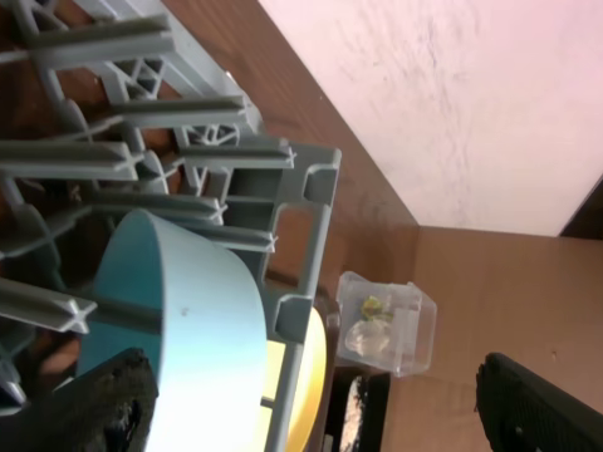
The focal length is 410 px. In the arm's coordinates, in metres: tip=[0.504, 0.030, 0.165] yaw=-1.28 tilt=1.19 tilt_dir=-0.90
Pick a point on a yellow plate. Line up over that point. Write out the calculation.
Yellow plate: pixel (314, 357)
Going straight down, the gripper lands at: (67, 319)
Gap right in the image ≈ 0.366 m
Gap up in the image ≈ -0.170 m
Image right, in the arm's axes = (cos(yaw), sin(yaw)) = (cos(-1.28), sin(-1.28)) = (0.287, -0.958)
Image up, in the arm's axes = (-sin(yaw), cos(yaw)) = (0.958, 0.287)
Move = gap right × image right + gap up × image up = 0.366 × (0.287, -0.958) + (-0.170) × (0.958, 0.287) = (-0.058, -0.399) m
Target = tip + move = (0.504, 0.030) + (-0.058, -0.399) = (0.446, -0.369) m
Distance to move = √((-0.058)² + (-0.399)²) = 0.403 m
Lined up before moving (within 0.02 m)? 0.403 ≥ 0.02, so no
